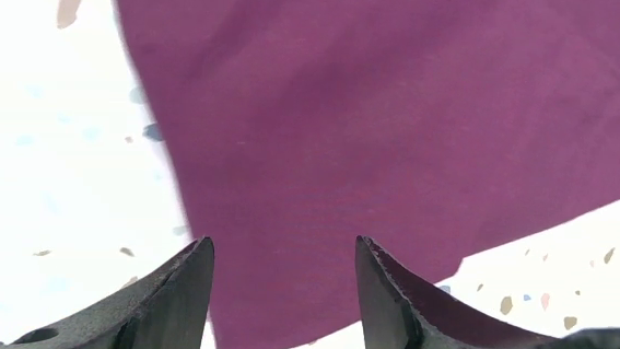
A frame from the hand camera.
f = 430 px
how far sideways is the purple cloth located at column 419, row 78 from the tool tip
78 millimetres to the right, more or less.
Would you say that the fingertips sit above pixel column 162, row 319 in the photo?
Yes.
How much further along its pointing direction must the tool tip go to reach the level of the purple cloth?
About 140 millimetres, forward only.
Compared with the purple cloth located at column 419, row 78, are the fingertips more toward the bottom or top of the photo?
The fingertips are nearer the bottom of the photo than the purple cloth located at column 419, row 78.
